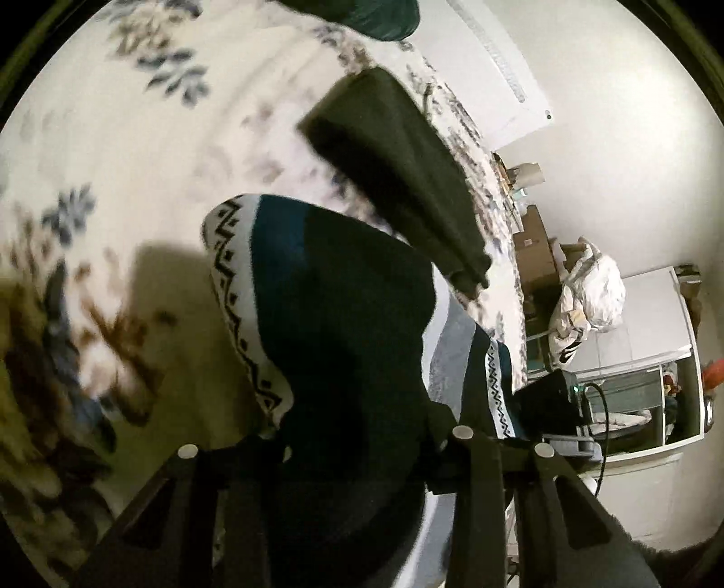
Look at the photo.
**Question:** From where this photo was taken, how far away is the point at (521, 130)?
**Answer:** 1153 millimetres

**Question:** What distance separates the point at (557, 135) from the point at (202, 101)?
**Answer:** 1853 millimetres

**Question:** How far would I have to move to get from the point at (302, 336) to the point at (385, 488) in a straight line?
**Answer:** 53 millimetres

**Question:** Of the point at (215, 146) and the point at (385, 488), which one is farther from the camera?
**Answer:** the point at (215, 146)

